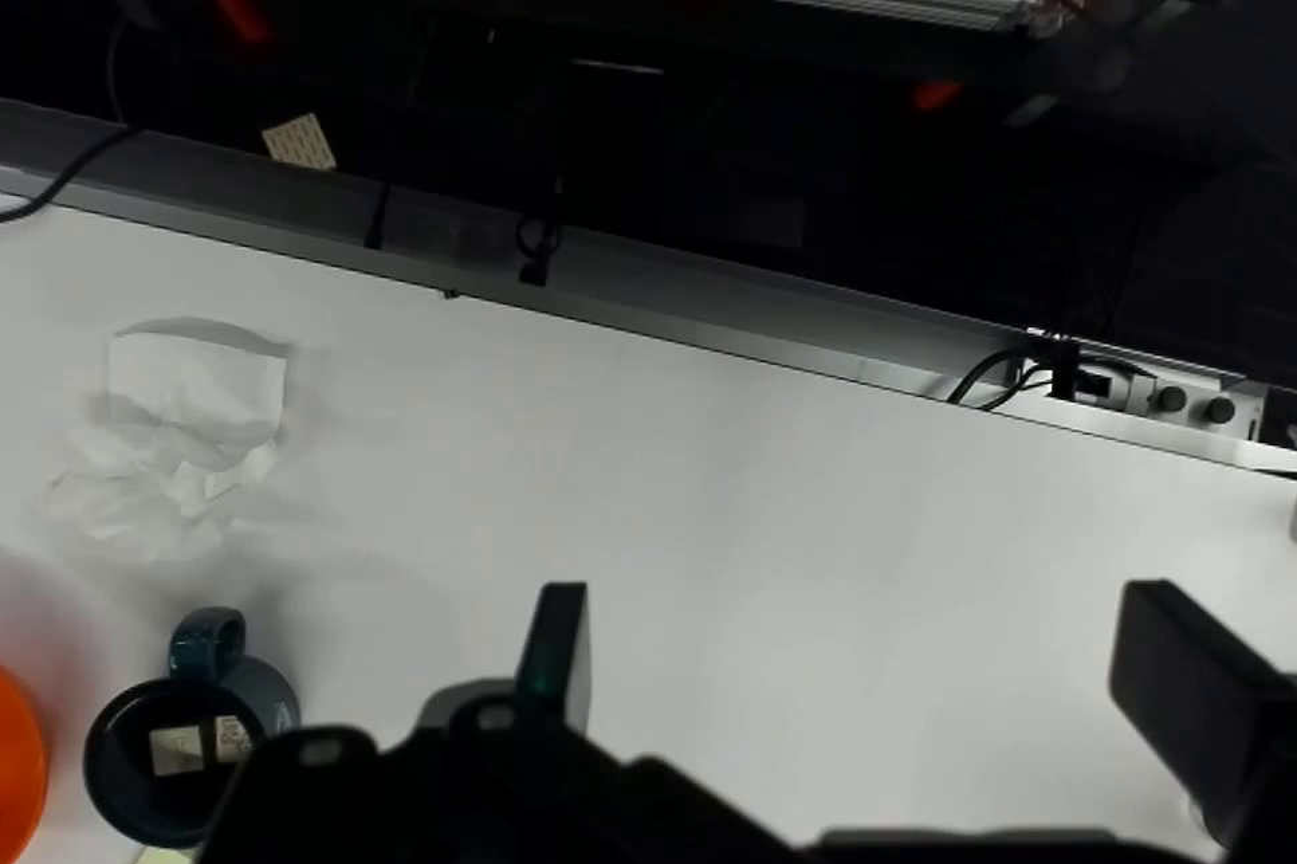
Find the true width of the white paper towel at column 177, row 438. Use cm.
11.7 centimeters or so.
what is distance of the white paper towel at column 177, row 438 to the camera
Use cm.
Maybe 64.7 centimeters.
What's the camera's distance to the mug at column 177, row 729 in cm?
It's roughly 57.2 centimeters from the lens.
